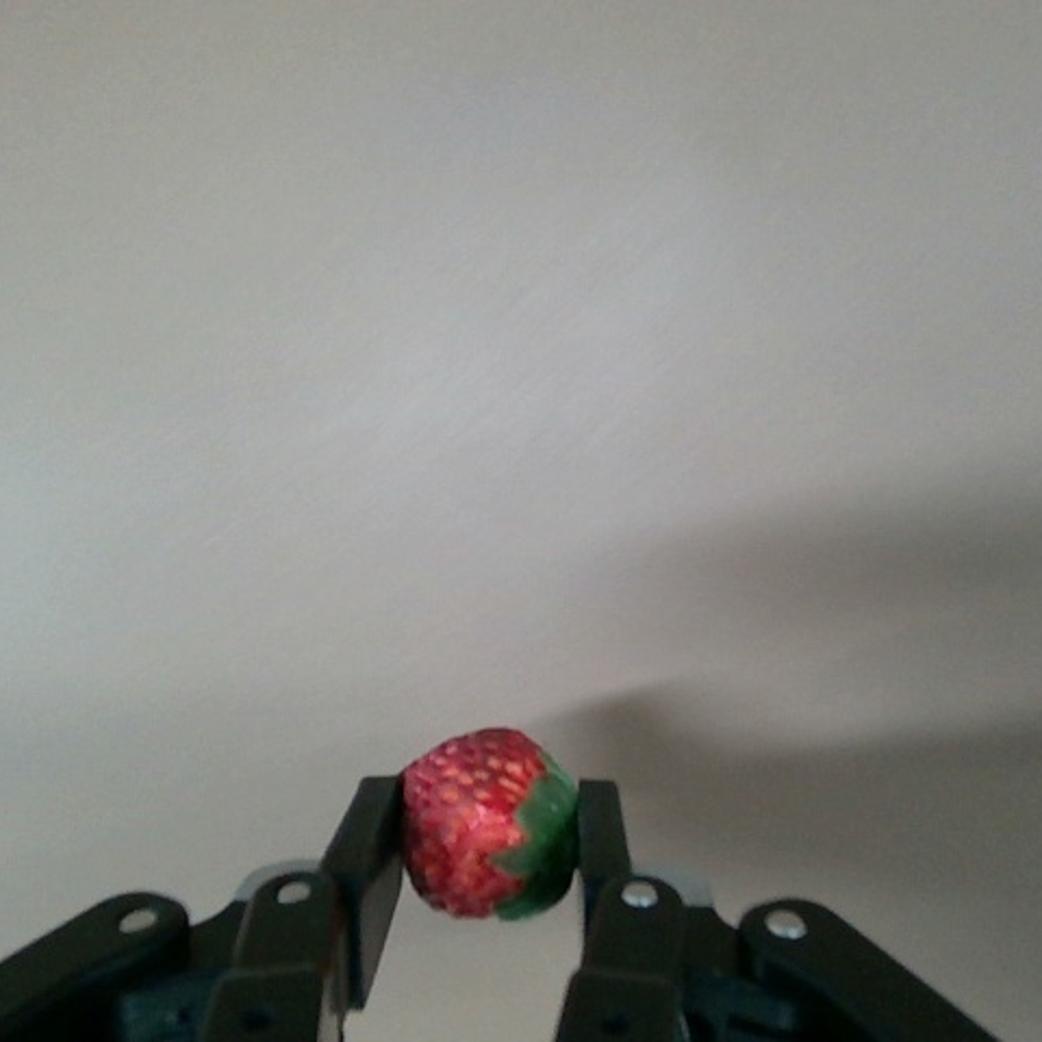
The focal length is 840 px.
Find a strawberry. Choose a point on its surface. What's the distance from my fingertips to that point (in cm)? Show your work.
Where the fingertips would meet: at (492, 830), depth ≈ 16.4 cm
Strawberry: at (487, 797), depth ≈ 14.3 cm
Forward = object depth - fingertip depth = 14.3 - 16.4 = -2.1 cm
Right of the fingertips ≈ 0.0 cm
Down from the fingertips ≈ -1.3 cm
Total distance = √(forward² + right² + down²) = √((-2.1)² + 0.0² + (-1.3)²) = 2.5 cm
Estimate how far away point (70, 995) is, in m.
0.10
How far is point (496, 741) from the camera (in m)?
0.15
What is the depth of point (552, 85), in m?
0.20
